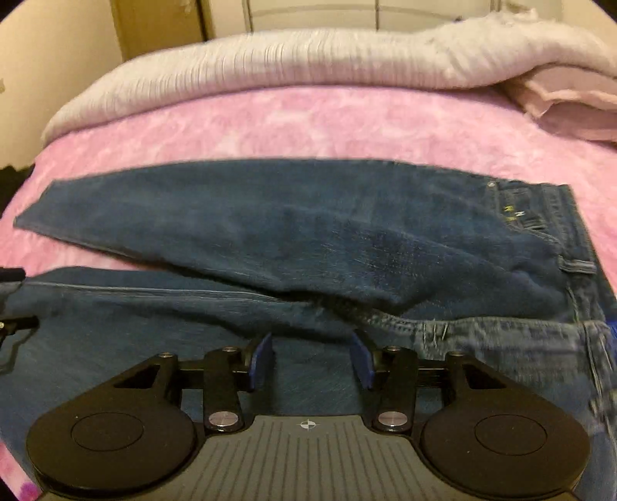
**Question:** What's the camera's distance to the spot at pixel x=427, y=249, in inches? Round it.
**Answer:** 7 in

**Question:** Depth check: is the spot at pixel x=192, y=315 in front of the spot at pixel x=209, y=32 from the camera's point of view? Return a boolean.
**Answer:** true

**Question:** What's the camera's distance to the spot at pixel x=217, y=80, in inches? Round it.
**Answer:** 23 in

**Question:** What's the depth to the spot at pixel x=503, y=158, in inches? Round it.
**Answer:** 13 in

**Question:** Which is closer to the camera if you compare the spot at pixel x=412, y=264 and the spot at pixel x=114, y=100?
**Answer:** the spot at pixel x=412, y=264

**Question:** Report the point-to-point distance between the spot at pixel x=209, y=32 and the spot at pixel x=114, y=100. Measure in inches. Round it.
**Answer:** 49 in

**Question:** Based on this photo, what's the distance between the spot at pixel x=503, y=158 and the spot at pixel x=427, y=249, in inches? Round it.
**Answer:** 13 in

